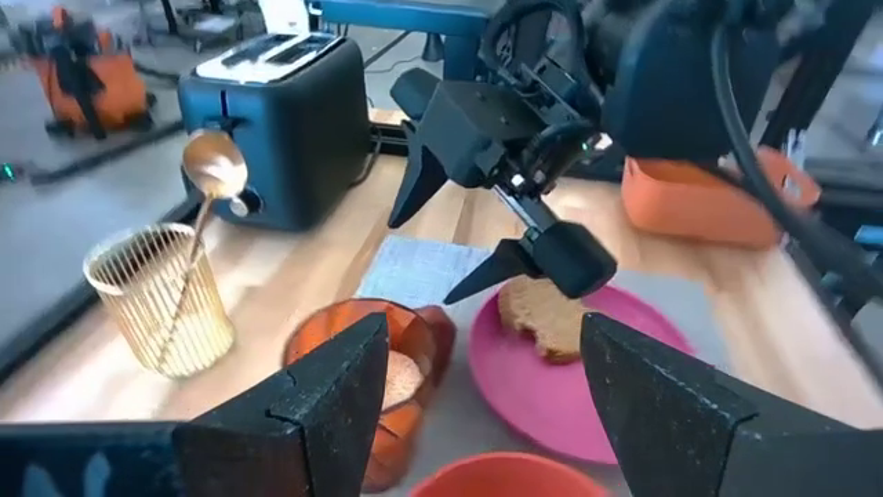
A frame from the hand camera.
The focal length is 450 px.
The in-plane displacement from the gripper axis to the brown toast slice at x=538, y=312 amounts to 7 cm right and 14 cm down.
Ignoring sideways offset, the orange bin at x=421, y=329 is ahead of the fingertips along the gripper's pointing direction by 15 cm.
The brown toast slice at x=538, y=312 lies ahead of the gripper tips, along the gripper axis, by 27 cm.
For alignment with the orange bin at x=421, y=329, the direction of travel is left.
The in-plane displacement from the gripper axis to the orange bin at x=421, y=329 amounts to 3 cm left and 9 cm down.
